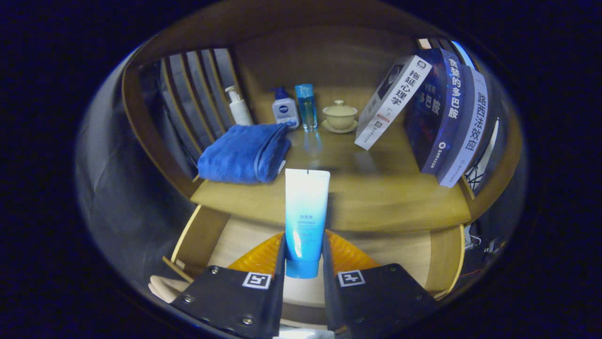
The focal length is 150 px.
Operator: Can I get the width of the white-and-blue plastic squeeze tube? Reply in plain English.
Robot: Roughly 3.3 centimeters.
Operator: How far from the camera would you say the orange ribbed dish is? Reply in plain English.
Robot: The camera is 8.8 centimeters from the orange ribbed dish.
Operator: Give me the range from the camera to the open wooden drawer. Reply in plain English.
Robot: I'd estimate 25.7 centimeters.
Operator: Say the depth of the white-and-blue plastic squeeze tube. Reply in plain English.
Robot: Maybe 12.0 centimeters.
